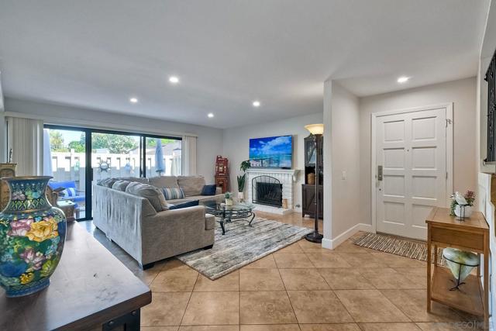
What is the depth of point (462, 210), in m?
1.927
